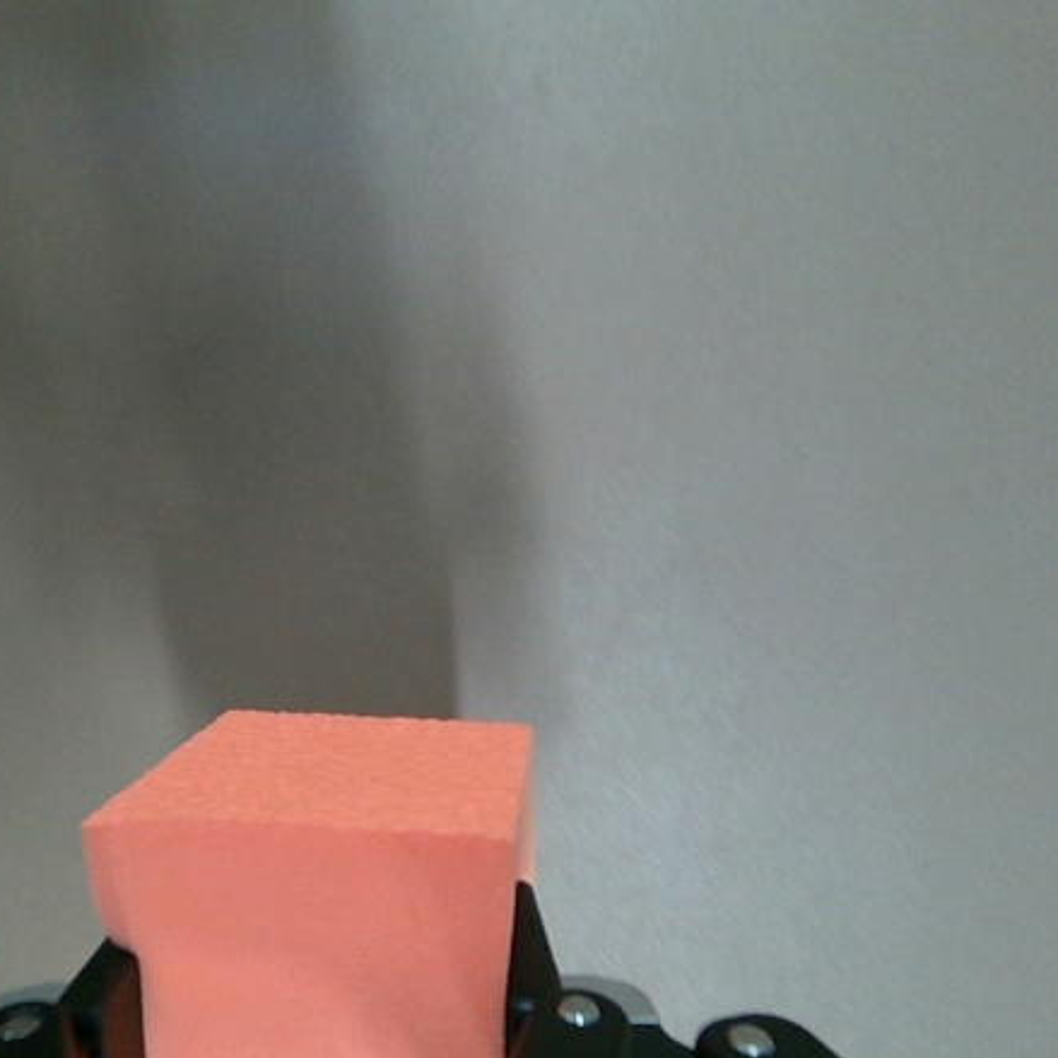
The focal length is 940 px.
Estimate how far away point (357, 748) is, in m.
0.165
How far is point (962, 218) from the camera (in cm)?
22.7
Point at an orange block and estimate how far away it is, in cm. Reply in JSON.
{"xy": [307, 873], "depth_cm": 12.4}
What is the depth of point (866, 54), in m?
0.226
